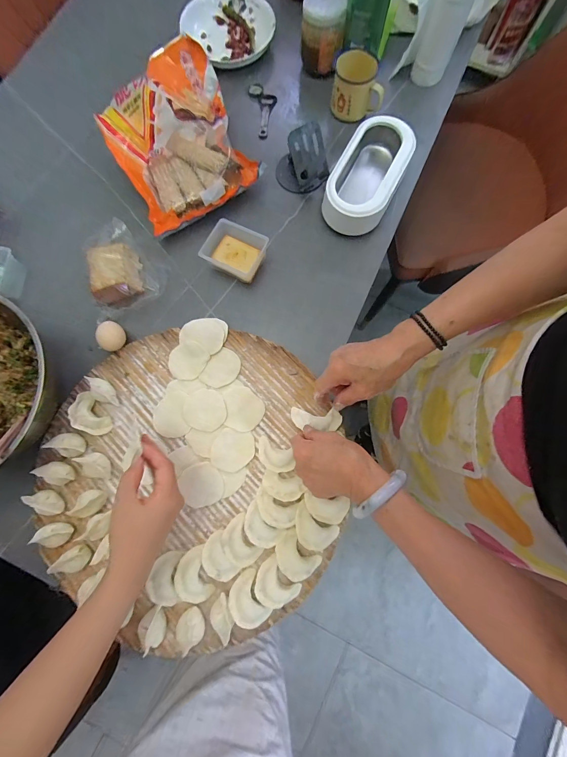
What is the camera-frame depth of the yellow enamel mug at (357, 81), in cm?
53.7
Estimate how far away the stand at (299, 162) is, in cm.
50.4
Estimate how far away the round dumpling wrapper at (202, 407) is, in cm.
44.4
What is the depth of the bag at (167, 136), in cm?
50.8
